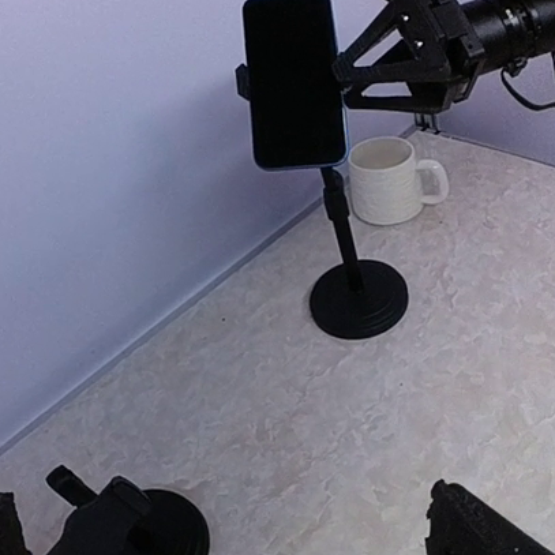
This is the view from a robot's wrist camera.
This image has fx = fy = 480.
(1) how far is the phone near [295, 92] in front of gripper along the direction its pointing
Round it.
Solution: Approx. 30 cm.
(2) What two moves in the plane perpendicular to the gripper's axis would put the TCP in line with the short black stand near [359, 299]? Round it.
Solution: Right 15 cm, down 15 cm.
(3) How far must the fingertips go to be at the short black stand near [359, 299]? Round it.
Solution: Approx. 45 cm.
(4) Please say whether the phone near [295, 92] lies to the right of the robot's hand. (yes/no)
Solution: Yes.
